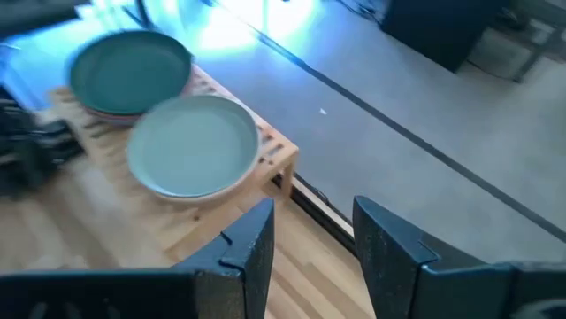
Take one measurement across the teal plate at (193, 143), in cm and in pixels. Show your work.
True span ≈ 18.4 cm
Opposite edges: (127, 147), (258, 147)
Span in pixels = 258 - 127 = 131 px
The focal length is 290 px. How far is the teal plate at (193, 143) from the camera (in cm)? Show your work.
Distance = focal length * true span / span in pixels = 290 * 18.4 / 131 = 40.7 cm
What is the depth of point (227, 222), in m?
0.574
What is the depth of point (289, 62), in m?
2.379
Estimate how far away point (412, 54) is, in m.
2.600
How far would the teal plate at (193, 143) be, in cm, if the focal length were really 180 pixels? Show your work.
Distance = focal length * true span / span in pixels = 180 * 18.4 / 131 = 25.3 cm
